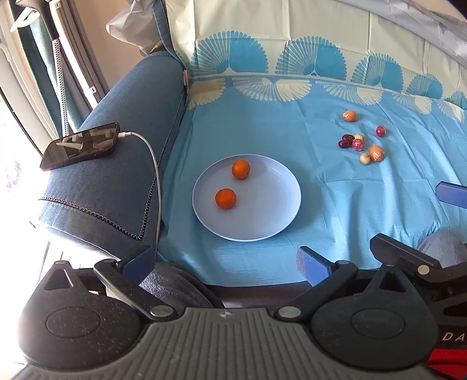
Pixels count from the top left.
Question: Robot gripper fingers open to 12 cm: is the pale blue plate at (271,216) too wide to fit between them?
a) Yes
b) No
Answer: a

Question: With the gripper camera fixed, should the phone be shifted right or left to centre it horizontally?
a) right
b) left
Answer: a

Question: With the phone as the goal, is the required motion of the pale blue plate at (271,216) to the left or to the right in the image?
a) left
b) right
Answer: a

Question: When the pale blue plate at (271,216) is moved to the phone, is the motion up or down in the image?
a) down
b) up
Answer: b

